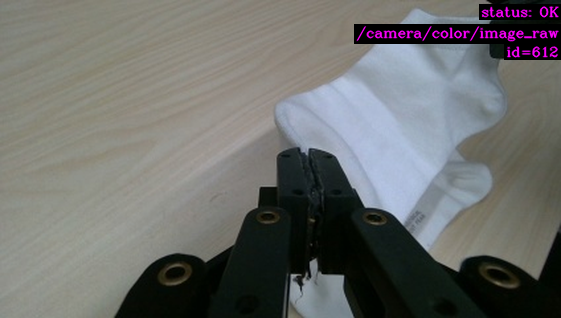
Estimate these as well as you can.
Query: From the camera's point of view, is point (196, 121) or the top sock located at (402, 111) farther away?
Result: Point (196, 121).
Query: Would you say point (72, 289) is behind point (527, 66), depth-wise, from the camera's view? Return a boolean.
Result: False
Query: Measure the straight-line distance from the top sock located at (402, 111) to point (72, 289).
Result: 20.1 cm.
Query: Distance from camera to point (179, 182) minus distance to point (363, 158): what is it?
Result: 3.8 cm.
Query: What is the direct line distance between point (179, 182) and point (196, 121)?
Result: 5.1 cm.
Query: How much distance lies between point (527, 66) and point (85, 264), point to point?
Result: 47.4 cm.
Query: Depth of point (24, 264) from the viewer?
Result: 14.5 cm.
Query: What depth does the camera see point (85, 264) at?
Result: 15.0 cm.
